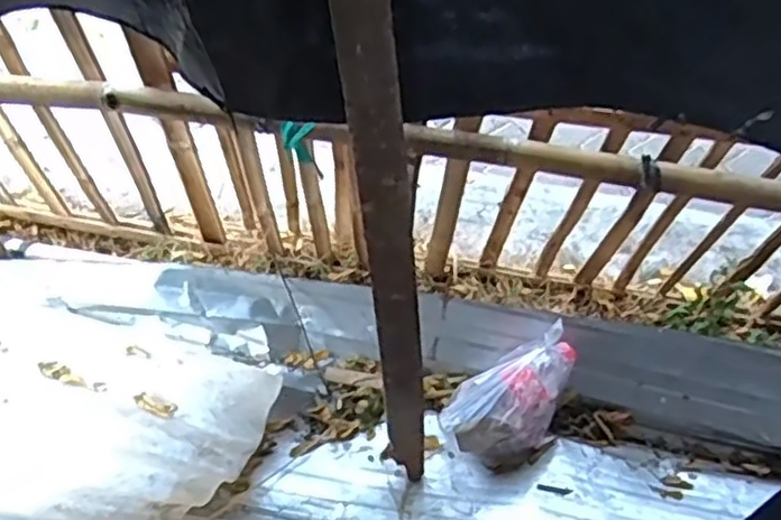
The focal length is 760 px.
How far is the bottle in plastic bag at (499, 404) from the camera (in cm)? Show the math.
Edges: (446, 439), (576, 353)
Actual span ≈ 23.3 cm
Span in pixels = √((576 - 446)² + (439 - 353)²) = 156 px
Depth = focal length × actual span / span in pixels = 760 × 23.3 / 156 = 113.5 cm
